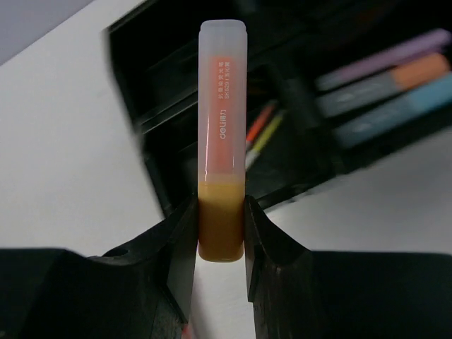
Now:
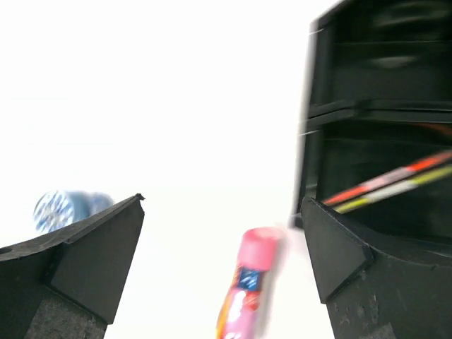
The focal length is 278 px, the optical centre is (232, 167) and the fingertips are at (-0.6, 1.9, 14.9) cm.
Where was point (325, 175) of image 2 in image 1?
[188, 183]
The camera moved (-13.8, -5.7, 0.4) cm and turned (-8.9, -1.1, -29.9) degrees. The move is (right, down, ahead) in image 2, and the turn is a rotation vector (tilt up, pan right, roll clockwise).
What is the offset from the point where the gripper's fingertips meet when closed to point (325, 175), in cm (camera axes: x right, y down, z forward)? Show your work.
In image 1: (188, 183)
Lens distortion: small
Without the rotation = (188, 183) rotated by (8.9, 1.1, 29.9) degrees = (202, 119)
Shift in x = 202 - 325 = -123 px
Pixels from centre = 202 - 232 = -30 px
Depth = (focal length * move right - pixels from centre * move ahead) / shift = (278 * (-13.8) - (-30) * 0.4) / (-123) = (-3836.4 - (-12)) / (-123) = -3824.4 / (-123) = 31.1 cm
Right of the camera = (x - centre x) * depth / focal length = (325 - 232) * 31.1 / 278 = 10.4 cm
Down from the camera = (y - centre y) * depth / focal length = (175 - 167) * 31.1 / 278 = 0.9 cm
Offset = (right, down, depth) - fingertips = (10.4, 0.9, 31.1) - (-0.6, 1.9, 14.9) = (11.0, -1.0, 16.2) cm
Would closing now pinch that exact spot? no
